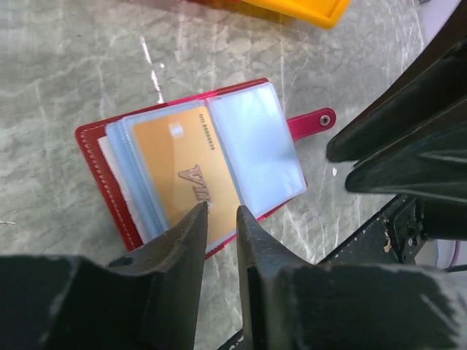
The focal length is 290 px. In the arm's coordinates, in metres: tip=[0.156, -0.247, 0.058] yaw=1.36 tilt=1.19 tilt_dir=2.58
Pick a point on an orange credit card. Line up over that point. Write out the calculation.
Orange credit card: at (180, 151)
Where the gripper would land: (204, 211)
Error right in the picture ≈ -0.007 m
Error up in the picture ≈ 0.037 m
Picture right, in the arm's axes = (cos(yaw), sin(yaw)) = (cos(1.36), sin(1.36)) = (0.209, 0.978)
Picture up, in the arm's axes = (-sin(yaw), cos(yaw)) = (-0.978, 0.209)
Move = error right * picture right + error up * picture up = -0.007 * (0.209, 0.978) + 0.037 * (-0.978, 0.209) = (-0.038, 0.001) m
Goal = tip + move = (0.156, -0.247) + (-0.038, 0.001) = (0.118, -0.246) m
Distance to move = sqrt((-0.038)^2 + 0.001^2) = 0.038 m
Lined up before the move (within 0.02 m)? 0.038 >= 0.02, so no
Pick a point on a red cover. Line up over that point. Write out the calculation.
Red cover: at (303, 125)
Where the gripper would land: (204, 211)
Error right in the picture ≈ 0.113 m
Error up in the picture ≈ 0.083 m
Picture right, in the arm's axes = (cos(yaw), sin(yaw)) = (cos(1.36), sin(1.36)) = (0.209, 0.978)
Picture up, in the arm's axes = (-sin(yaw), cos(yaw)) = (-0.978, 0.209)
Move = error right * picture right + error up * picture up = 0.113 * (0.209, 0.978) + 0.083 * (-0.978, 0.209) = (-0.058, 0.128) m
Goal = tip + move = (0.156, -0.247) + (-0.058, 0.128) = (0.098, -0.119) m
Distance to move = sqrt((-0.058)^2 + 0.128^2) = 0.141 m
Lined up before the move (within 0.02 m)? 0.141 >= 0.02, so no
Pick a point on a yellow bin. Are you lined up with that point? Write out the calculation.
Yellow bin: at (323, 14)
Where the gripper would land: (204, 211)
Error right in the picture ≈ 0.112 m
Error up in the picture ≈ 0.180 m
Picture right, in the arm's axes = (cos(yaw), sin(yaw)) = (cos(1.36), sin(1.36)) = (0.209, 0.978)
Picture up, in the arm's axes = (-sin(yaw), cos(yaw)) = (-0.978, 0.209)
Move = error right * picture right + error up * picture up = 0.112 * (0.209, 0.978) + 0.180 * (-0.978, 0.209) = (-0.153, 0.147) m
Goal = tip + move = (0.156, -0.247) + (-0.153, 0.147) = (0.003, -0.100) m
Distance to move = sqrt((-0.153)^2 + 0.147^2) = 0.212 m
Lined up (within 0.02 m)? 0.212 >= 0.02, so no
